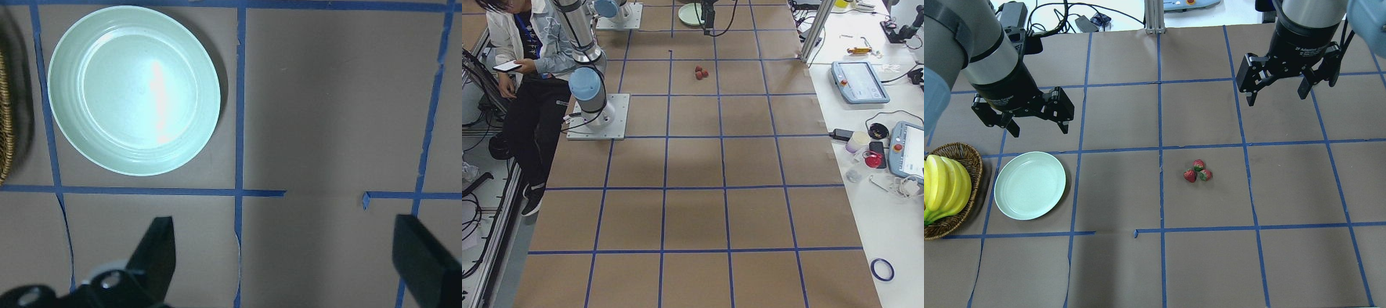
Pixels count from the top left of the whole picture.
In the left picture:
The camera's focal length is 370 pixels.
- forward fingertip travel left to the pale green plate near (132,89): 29.1 cm
- the pale green plate near (132,89) offset from gripper (L/R): 16.7 cm left
- Vertical gripper aim correction toward the pale green plate near (132,89) (wrist cam): up
